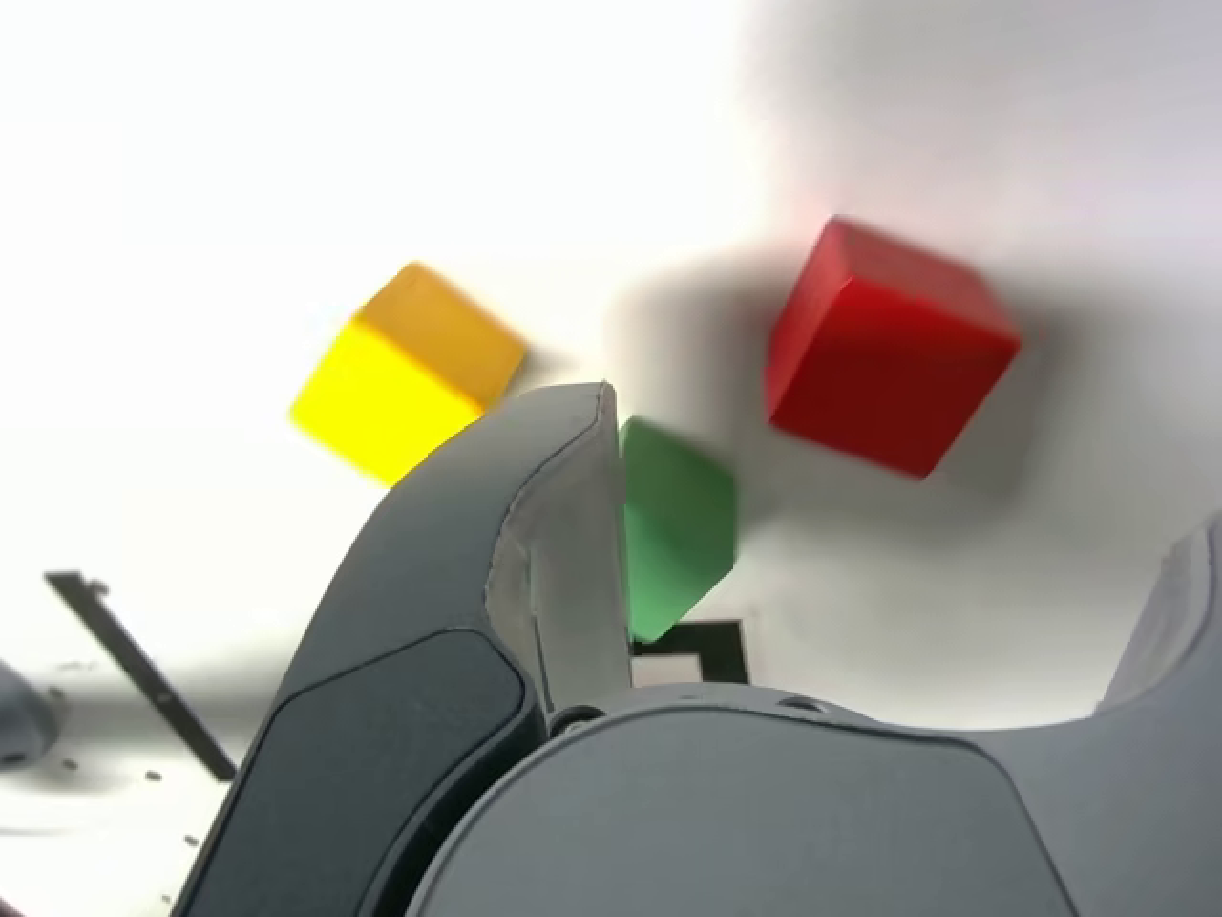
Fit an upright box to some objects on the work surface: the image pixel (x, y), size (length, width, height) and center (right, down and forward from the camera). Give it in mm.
red cube: [883, 350], [42, 40, 39], [63, -29, 178] mm
yellow cube: [421, 362], [39, 39, 40], [-53, -23, 202] mm

